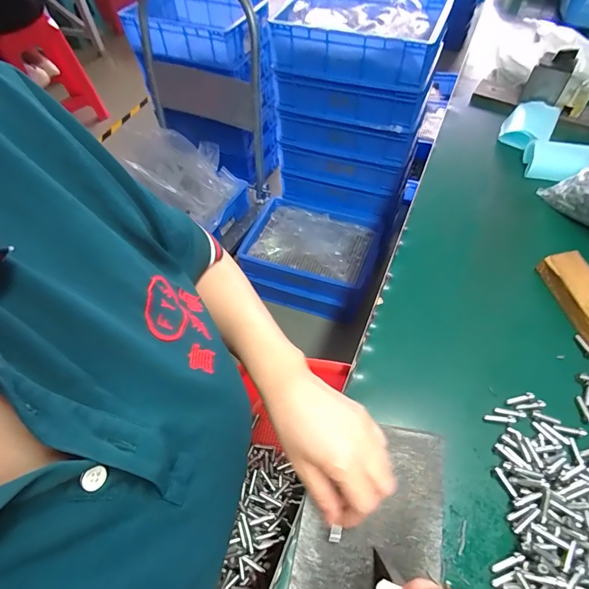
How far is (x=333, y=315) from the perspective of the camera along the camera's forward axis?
1.249 m

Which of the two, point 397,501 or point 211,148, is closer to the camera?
point 397,501

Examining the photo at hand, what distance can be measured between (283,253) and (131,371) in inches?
41.26

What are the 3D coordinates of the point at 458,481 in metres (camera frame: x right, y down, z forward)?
(0.142, 0.162, 0.320)

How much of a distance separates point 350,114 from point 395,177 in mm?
227

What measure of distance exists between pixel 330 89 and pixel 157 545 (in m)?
1.071

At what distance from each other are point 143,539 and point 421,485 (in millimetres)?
230

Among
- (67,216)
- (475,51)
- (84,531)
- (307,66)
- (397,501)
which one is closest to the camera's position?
(84,531)

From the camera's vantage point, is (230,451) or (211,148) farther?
(211,148)

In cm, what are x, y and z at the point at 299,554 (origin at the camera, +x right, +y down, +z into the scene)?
(0.4, 20.3, 28.6)

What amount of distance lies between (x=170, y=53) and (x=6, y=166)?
1.302 meters

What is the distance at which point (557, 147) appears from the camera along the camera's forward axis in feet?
1.815

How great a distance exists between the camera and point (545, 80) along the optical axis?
0.613 metres

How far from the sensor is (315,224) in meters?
1.266

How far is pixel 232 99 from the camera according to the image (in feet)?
4.066

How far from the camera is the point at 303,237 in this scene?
125.1cm

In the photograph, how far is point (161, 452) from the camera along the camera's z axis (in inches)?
7.49

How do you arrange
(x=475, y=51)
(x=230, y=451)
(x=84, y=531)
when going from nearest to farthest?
(x=84, y=531) < (x=230, y=451) < (x=475, y=51)

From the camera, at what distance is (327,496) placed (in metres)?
0.288

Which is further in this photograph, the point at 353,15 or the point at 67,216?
the point at 353,15

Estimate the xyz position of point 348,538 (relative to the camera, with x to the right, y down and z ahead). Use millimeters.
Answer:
(43, 195, 293)

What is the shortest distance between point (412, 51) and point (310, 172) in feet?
1.440

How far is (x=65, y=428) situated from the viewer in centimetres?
16.1
